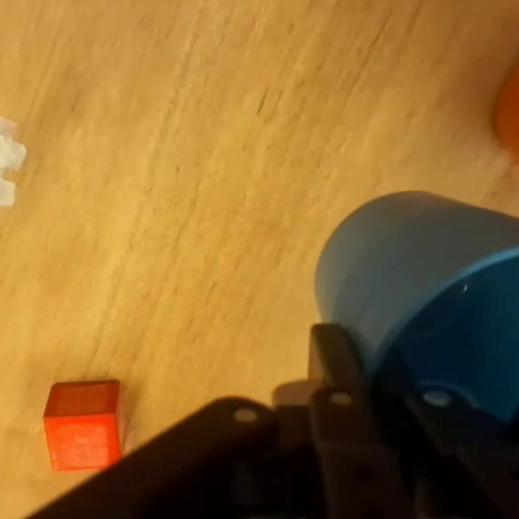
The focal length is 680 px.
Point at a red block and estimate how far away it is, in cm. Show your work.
Pixel: (82, 424)
Opposite edges: (82, 382), (82, 469)
Span in pixels = 469 - 382 = 87 px
Actual span ≈ 4.5 cm
Distance from the camera = focal length × actual span / span in pixels = 680 × 4.5 / 87 = 35.2 cm
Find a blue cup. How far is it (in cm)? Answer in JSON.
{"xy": [518, 313], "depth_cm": 19.8}
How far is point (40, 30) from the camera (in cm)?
27.5
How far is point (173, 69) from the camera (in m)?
0.28
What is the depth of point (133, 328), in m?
0.35
